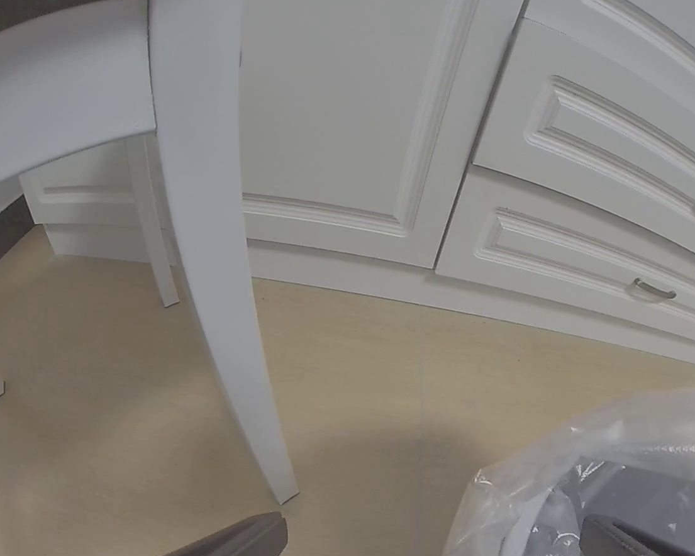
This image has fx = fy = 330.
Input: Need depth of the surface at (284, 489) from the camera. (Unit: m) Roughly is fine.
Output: 0.28 metres
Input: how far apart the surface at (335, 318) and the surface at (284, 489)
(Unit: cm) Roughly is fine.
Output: 29 centimetres
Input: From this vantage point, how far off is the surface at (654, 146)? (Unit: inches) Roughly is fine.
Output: 12 inches
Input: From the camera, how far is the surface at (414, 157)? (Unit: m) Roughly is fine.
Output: 0.41 metres
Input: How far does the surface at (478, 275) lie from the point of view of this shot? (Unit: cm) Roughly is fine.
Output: 50 centimetres
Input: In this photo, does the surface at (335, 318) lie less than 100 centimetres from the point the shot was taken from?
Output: yes
